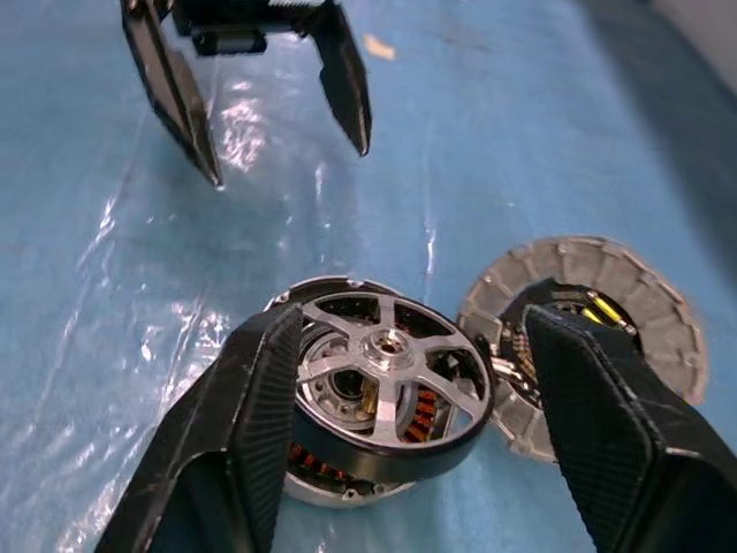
Operator: what is distance of the point at column 635, row 116 to the camera
Robot: 0.479 m
Operator: Depth to the point at column 623, row 340, please.
Robot: 0.080 m
Operator: So is the point at column 311, row 366 further from the camera than 0.1 m, would you say?
Robot: yep
Operator: How distant is the point at column 371, row 312 from the point at column 62, row 250?
Robot: 0.152 m
Operator: Please report the distance between the lens and the point at column 141, row 236.
Robot: 0.232 m
Operator: Q: distance between the point at column 623, row 340 and the point at column 141, row 236?
Robot: 0.223 m
Operator: Report the depth value at the point at column 371, row 312.
Robot: 0.188 m
Operator: What depth would a depth sensor at the camera report for the point at column 532, row 226?
Robot: 0.331 m
